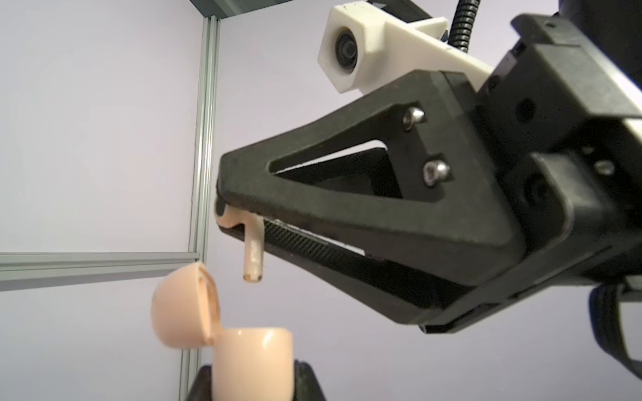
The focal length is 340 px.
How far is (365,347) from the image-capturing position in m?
0.645

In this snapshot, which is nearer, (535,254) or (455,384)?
(535,254)

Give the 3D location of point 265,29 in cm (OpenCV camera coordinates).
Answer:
(-13.2, -37.2, 76.5)

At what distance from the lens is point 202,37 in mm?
769

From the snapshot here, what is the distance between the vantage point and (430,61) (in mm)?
157

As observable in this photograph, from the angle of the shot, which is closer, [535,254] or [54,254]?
[535,254]

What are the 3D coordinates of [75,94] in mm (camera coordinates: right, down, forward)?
(-370, -150, 446)

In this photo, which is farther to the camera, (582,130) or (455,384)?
(455,384)

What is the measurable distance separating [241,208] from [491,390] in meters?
0.632

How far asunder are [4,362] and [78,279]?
128 millimetres

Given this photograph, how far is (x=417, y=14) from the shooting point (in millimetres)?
183

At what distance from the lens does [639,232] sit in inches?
3.56

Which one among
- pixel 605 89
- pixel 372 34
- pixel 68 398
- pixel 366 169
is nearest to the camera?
pixel 605 89

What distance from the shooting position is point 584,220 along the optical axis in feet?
0.281

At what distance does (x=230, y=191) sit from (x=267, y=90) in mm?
695

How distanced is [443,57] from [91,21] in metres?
0.563

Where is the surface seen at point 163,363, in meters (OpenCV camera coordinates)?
(-0.319, 0.308, 0.641)

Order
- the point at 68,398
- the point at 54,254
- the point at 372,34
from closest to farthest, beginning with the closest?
the point at 372,34 < the point at 54,254 < the point at 68,398

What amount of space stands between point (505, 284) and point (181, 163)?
27.31 inches

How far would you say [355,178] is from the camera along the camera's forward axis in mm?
144

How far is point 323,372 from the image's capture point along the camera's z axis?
657 millimetres

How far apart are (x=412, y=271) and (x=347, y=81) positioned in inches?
3.98

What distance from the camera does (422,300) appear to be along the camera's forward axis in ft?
0.393
